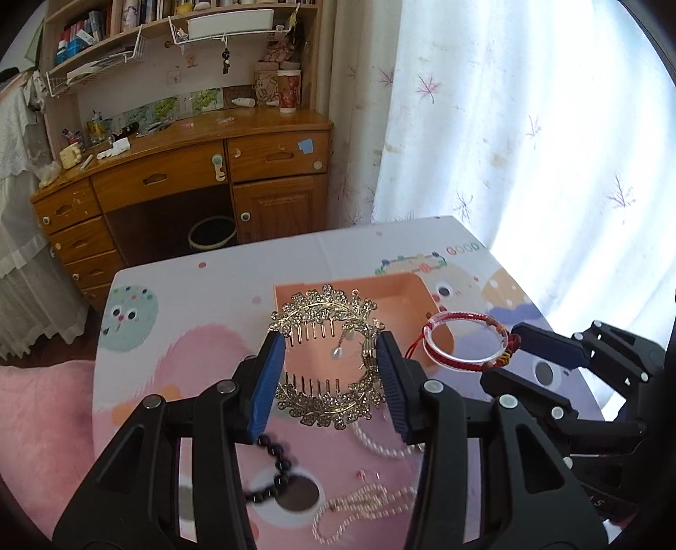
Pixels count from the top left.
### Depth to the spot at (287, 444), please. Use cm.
20.0 cm

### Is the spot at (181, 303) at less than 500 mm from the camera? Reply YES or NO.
YES

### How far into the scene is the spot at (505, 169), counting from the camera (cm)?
34.1 cm

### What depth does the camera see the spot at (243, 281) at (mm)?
340 mm

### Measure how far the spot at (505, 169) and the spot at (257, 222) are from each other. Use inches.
30.6 in

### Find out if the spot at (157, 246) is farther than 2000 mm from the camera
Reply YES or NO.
NO

